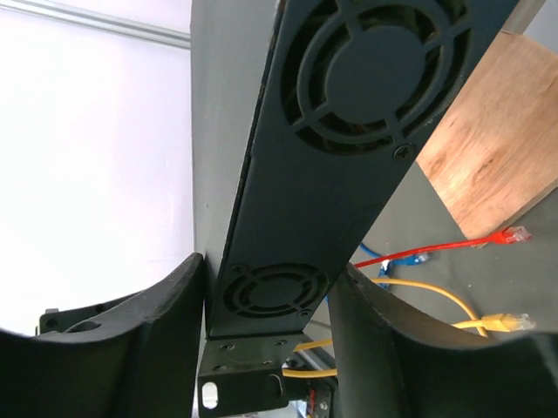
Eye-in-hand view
Please report the distance between the lens and the surface at (294, 181).
8.2 cm
Find the distance between the surface at (118, 71) and the camera.
84.4 cm
Depth of the surface at (269, 243) from the viewer?
9.8 cm
Is the camera more than 10 cm away from the surface at (521, 50)?
yes
Let me know the depth of the surface at (350, 391).
10.8 cm
distance camera the surface at (20, 292)
79.2 cm
